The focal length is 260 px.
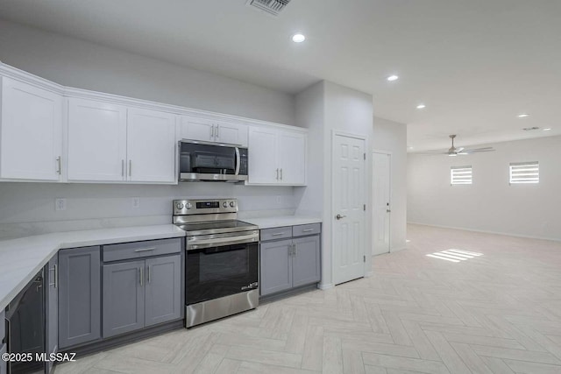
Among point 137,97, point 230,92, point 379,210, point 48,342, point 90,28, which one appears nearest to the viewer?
point 48,342

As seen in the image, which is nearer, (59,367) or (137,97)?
(59,367)

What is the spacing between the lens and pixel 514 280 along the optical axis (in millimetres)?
3908

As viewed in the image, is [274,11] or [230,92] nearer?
[274,11]

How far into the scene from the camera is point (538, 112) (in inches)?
187

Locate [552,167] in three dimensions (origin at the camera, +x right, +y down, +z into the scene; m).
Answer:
(7.11, -0.50, 6.74)

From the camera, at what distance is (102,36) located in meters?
2.54

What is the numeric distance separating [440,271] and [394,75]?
327 cm

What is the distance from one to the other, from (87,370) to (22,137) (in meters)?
1.85

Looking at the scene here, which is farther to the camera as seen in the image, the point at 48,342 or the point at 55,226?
the point at 55,226

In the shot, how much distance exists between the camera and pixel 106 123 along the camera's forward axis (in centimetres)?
244

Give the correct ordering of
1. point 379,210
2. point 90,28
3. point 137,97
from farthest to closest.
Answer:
1. point 379,210
2. point 137,97
3. point 90,28

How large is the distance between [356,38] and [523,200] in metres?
7.84

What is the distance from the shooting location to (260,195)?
3709mm

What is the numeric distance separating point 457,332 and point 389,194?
3316 millimetres

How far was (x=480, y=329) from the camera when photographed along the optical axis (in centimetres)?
256

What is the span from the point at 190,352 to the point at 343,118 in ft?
10.9

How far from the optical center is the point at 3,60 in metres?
2.28

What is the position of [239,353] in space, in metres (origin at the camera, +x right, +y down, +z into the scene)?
(-0.35, 1.41, 2.19)

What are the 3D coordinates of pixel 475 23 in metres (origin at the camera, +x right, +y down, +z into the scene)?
(1.71, -1.44, 2.26)

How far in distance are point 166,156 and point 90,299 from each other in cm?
144

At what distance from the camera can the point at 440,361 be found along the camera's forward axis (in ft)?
6.88

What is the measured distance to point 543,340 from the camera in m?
2.39
